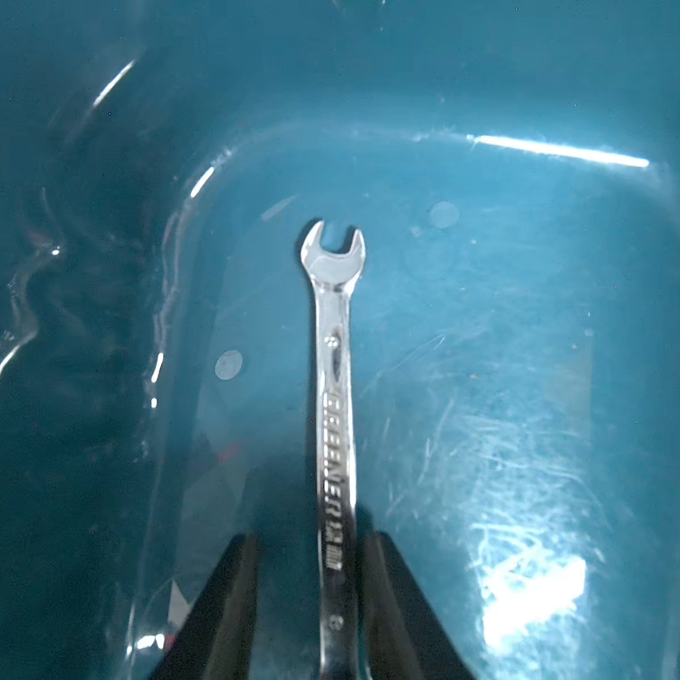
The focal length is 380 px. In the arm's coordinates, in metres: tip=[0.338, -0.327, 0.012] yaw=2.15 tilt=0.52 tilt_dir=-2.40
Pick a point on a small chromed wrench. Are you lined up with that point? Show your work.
Small chromed wrench: pixel (335, 270)
Spot straight below the gripper: (313, 549)
Gap right in the picture ≈ 0.007 m
Gap up in the picture ≈ 0.065 m
Picture right, in the arm's axes = (cos(yaw), sin(yaw)) = (cos(2.15), sin(2.15)) = (-0.547, 0.837)
Picture up, in the arm's axes = (-sin(yaw), cos(yaw)) = (-0.837, -0.547)
Move = gap right × picture right + gap up × picture up = 0.007 × (-0.547, 0.837) + 0.065 × (-0.837, -0.547) = (-0.058, -0.030) m
Target = tip + move = (0.338, -0.327) + (-0.058, -0.030) = (0.280, -0.357) m
Length of the move = √((-0.058)² + (-0.030)²) = 0.065 m
Lined up (within 0.02 m)? 0.065 ≥ 0.02, so no
